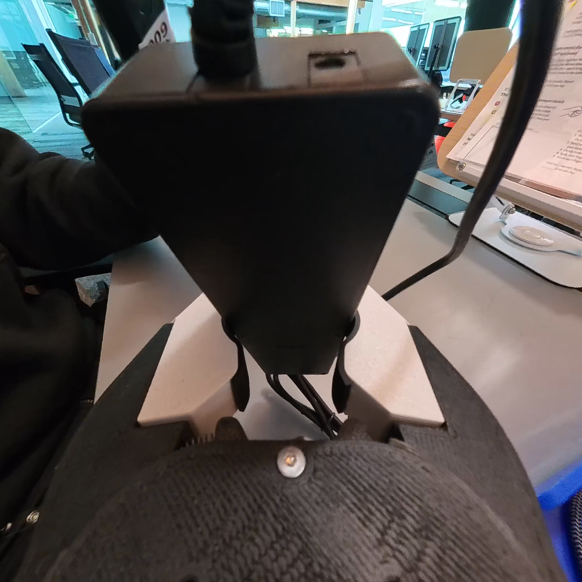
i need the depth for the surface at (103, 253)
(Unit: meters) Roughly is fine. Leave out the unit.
0.35

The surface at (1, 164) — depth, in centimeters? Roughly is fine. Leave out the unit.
29

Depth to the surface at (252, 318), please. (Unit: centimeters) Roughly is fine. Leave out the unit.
9

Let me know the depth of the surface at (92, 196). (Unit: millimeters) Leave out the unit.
302

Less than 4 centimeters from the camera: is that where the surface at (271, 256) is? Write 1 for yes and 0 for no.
0

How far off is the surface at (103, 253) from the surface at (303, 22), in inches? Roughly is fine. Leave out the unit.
282

